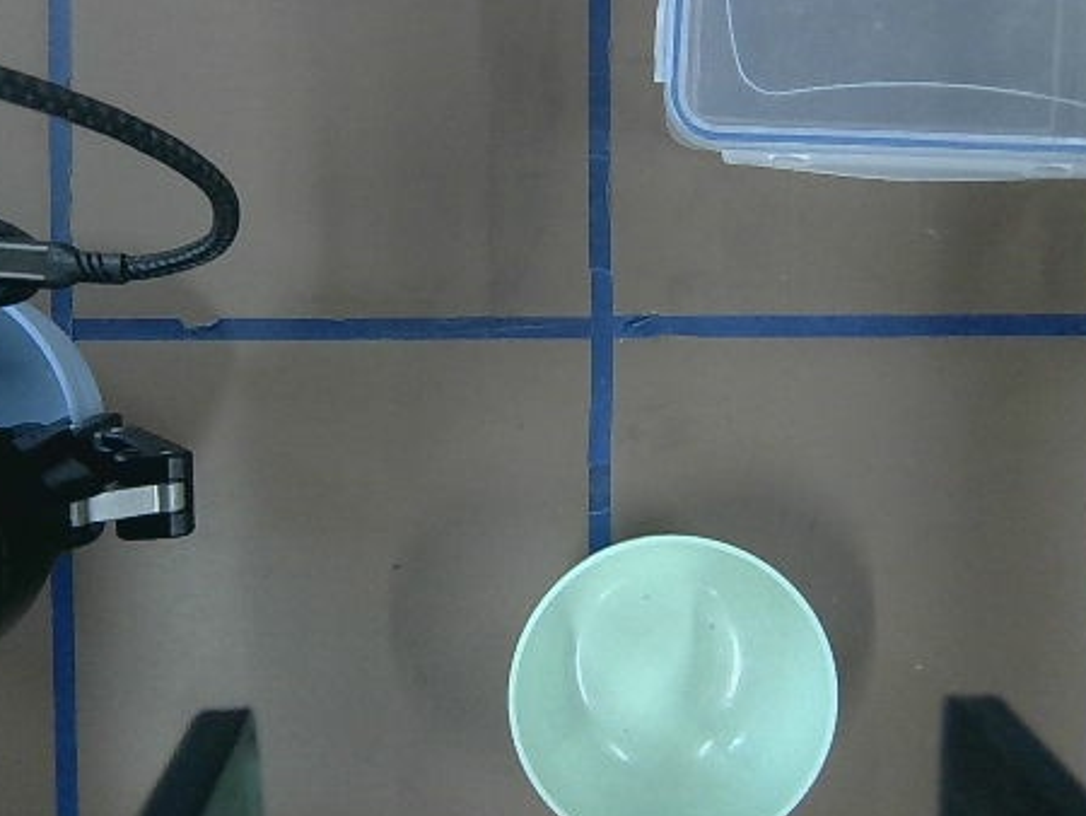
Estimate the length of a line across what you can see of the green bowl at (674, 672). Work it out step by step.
Actual size ≈ 13.3 cm
Edges: (510, 697), (836, 697)
Size in pixels = 836 − 510 = 326 px
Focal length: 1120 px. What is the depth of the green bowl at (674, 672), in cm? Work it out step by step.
Distance from the camera = focal length × actual size / size in pixels = 1120 × 13.3 / 326 = 45.7 cm
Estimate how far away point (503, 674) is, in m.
0.51
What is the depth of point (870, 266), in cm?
50.2
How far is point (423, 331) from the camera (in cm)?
50.5
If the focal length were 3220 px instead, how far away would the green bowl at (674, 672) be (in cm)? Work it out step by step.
Distance from the camera = focal length × actual size / size in pixels = 3220 × 13.3 / 326 = 131.4 cm
